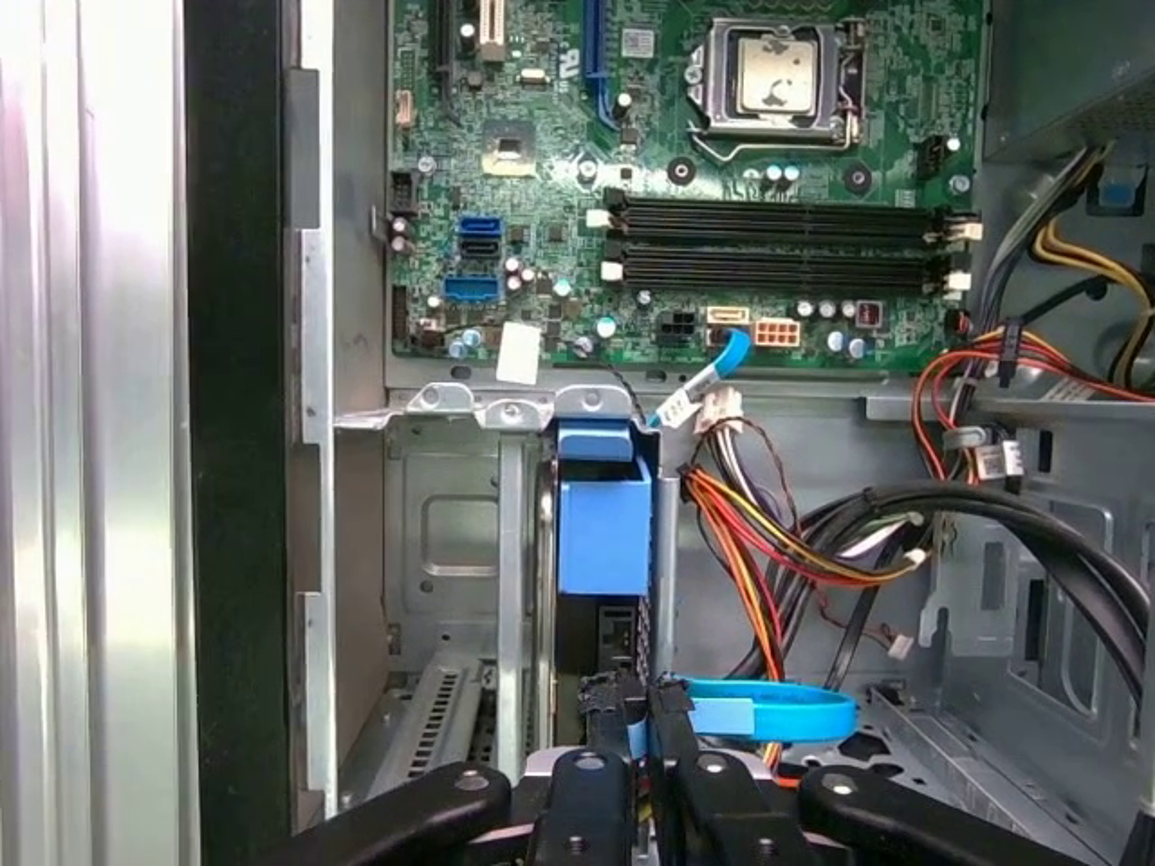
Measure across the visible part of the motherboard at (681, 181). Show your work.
Physical size ≈ 24.4 cm
Edges: (391, 178), (972, 186)
Apparent size = √((972 - 391)² + (186 - 178)²) = 581 px
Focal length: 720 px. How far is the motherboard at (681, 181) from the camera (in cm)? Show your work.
Depth = focal length × physical size / apparent size = 720 × 24.4 / 581 = 30.2 cm
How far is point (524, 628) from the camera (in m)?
0.171
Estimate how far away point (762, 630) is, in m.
0.255
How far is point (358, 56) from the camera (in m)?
0.257
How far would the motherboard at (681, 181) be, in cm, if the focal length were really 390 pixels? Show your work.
Depth = focal length × physical size / apparent size = 390 × 24.4 / 581 = 16.4 cm
